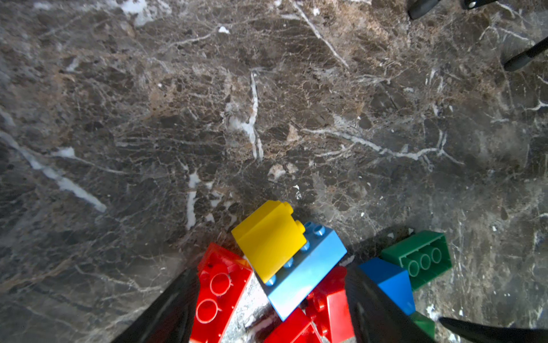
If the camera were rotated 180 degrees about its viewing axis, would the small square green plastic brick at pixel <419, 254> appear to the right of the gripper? No.
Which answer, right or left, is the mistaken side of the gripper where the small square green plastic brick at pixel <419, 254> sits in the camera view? Left.
